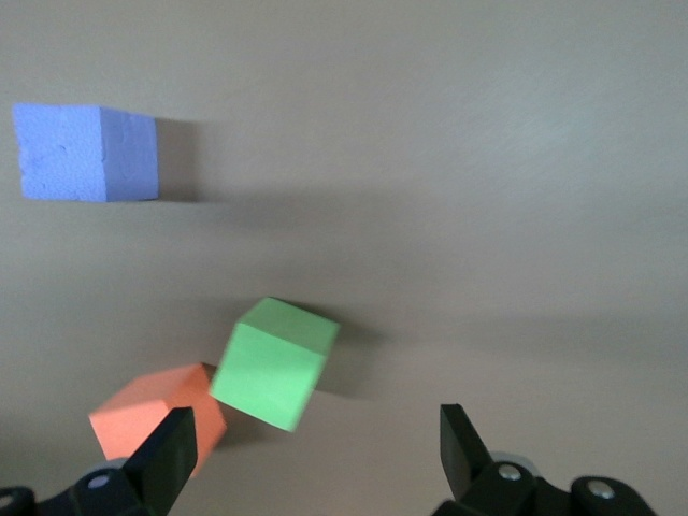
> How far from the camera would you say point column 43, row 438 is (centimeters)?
About 37.2 centimeters.
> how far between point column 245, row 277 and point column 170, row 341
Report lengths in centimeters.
That's roughly 8.7 centimeters.
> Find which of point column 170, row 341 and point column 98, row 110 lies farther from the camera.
Point column 170, row 341 sits farther back.
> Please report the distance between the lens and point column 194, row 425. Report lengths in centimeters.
Close to 14.9 centimeters.
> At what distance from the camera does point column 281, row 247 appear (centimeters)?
About 30.7 centimeters from the camera.
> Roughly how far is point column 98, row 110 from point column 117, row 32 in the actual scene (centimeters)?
roughly 8.3 centimeters
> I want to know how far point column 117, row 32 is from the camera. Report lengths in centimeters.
Roughly 28.8 centimeters.
